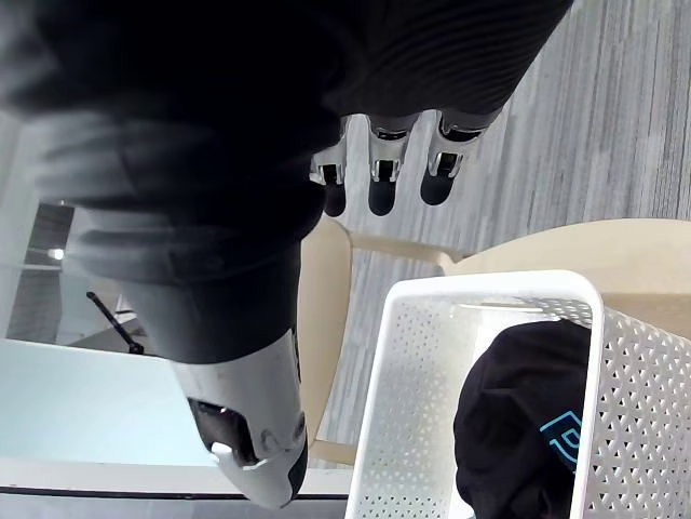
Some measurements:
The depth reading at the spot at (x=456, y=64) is 6.6 centimeters.
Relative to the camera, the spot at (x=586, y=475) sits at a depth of 16.2 centimeters.
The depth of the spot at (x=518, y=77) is 8.1 centimeters.
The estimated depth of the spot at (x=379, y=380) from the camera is 39.7 centimeters.
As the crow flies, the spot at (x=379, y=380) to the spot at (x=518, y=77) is 36.4 centimeters.
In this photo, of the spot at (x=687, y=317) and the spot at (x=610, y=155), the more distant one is the spot at (x=610, y=155).
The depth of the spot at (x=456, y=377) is 41.2 centimeters.
